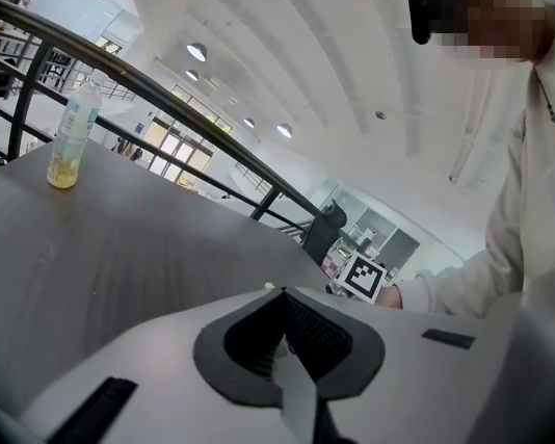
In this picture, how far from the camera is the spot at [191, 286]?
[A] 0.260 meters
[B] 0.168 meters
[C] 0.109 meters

[A] 0.260 meters

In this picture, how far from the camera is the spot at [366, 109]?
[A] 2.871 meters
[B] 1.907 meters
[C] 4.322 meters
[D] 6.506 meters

[A] 2.871 meters

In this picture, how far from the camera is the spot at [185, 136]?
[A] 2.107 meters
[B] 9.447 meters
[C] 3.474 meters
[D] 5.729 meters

[D] 5.729 meters

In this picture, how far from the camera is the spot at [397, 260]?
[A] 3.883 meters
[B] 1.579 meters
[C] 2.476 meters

[A] 3.883 meters

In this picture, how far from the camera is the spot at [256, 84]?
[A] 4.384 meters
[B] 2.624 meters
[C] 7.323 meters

[A] 4.384 meters

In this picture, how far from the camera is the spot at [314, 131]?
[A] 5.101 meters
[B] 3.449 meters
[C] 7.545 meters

[A] 5.101 meters

